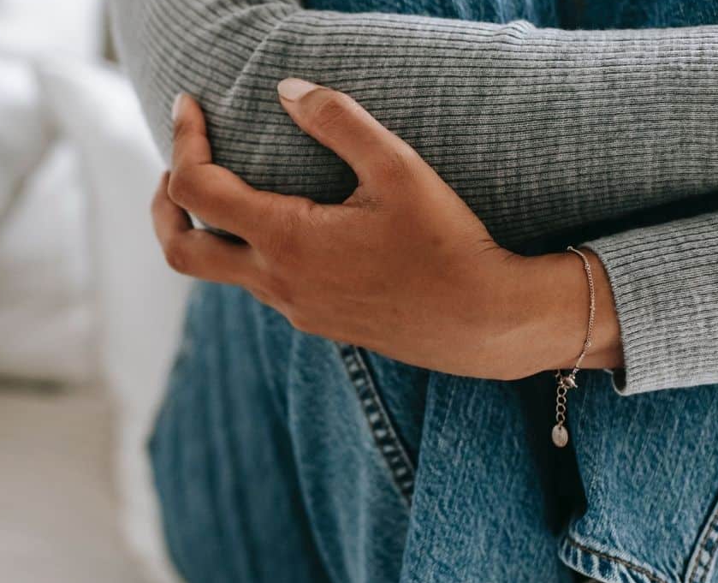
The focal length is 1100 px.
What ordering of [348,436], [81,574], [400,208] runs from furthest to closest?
[81,574], [348,436], [400,208]

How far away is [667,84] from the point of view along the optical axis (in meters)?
0.49

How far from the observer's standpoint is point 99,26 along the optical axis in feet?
3.41

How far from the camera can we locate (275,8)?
0.54 meters

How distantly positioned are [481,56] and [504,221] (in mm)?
76

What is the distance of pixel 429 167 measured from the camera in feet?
1.62

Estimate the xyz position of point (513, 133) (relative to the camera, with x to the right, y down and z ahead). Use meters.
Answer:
(0.07, -0.07, 0.49)

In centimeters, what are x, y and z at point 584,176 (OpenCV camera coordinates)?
(10, -5, 49)

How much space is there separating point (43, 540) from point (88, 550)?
3cm

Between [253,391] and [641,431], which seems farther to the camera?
[253,391]

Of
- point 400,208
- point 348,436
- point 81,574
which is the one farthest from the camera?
point 81,574

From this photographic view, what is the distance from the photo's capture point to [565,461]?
0.57 metres

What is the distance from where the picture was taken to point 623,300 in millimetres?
488

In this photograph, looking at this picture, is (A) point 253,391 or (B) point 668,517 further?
(A) point 253,391

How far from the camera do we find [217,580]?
28.1 inches

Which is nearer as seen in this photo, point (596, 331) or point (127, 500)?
point (596, 331)

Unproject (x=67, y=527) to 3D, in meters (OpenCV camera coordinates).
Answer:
(-0.22, 0.18, 0.83)

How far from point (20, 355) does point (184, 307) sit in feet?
0.69

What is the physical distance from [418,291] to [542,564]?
0.16 meters

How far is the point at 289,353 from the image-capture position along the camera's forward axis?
2.07 feet

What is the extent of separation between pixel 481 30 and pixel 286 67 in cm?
9

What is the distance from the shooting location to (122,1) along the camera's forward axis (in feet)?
2.08

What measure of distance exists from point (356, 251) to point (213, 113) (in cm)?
11
